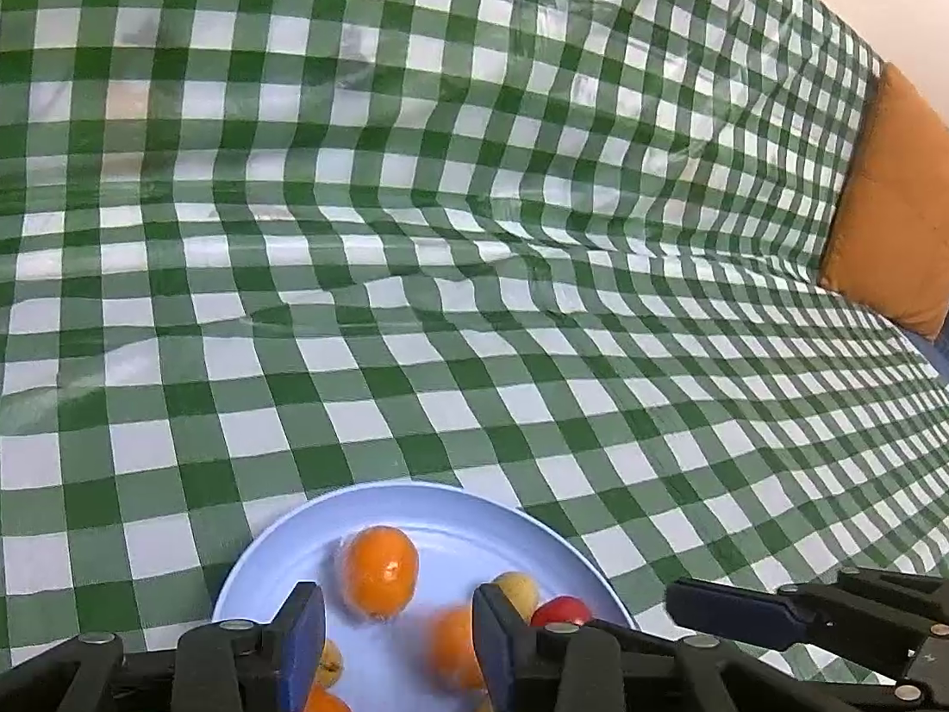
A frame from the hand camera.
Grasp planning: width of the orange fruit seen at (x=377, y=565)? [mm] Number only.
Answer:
34
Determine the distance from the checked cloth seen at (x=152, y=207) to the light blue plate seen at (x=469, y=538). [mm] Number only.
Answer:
358
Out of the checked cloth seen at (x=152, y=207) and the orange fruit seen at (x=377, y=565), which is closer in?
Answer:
orange fruit
